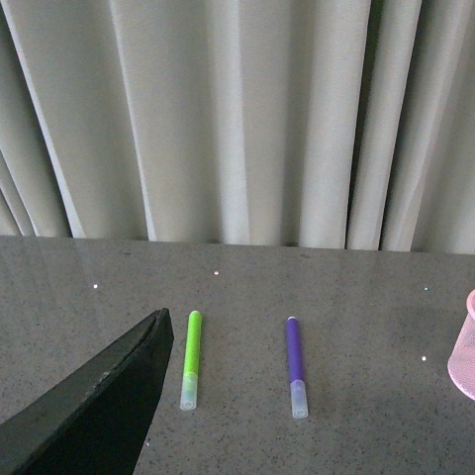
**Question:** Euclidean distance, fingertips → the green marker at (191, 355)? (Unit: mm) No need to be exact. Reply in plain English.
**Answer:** roughly 373 mm

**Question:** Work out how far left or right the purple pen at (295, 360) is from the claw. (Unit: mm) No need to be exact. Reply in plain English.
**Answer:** That's 4 mm to the left.

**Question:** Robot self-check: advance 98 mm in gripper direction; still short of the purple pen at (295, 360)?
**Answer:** Yes.

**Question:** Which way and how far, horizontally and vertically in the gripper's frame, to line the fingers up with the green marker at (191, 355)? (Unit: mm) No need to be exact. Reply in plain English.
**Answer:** The gripper should go 120 mm to the left and 259 mm down.

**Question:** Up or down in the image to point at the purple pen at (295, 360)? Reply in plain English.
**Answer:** Should be down.

